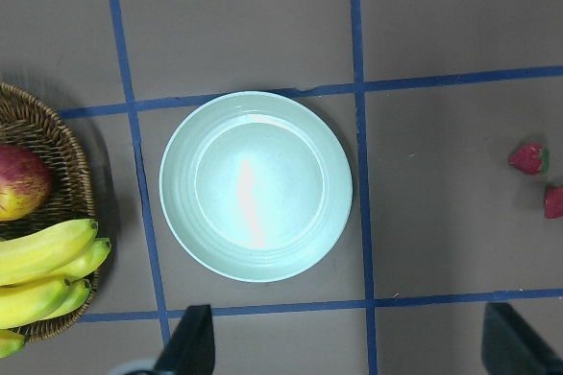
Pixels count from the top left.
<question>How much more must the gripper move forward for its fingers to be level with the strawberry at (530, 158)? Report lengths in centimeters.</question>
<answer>29.6</answer>
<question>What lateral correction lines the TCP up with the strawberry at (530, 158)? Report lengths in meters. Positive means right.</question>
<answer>0.193</answer>
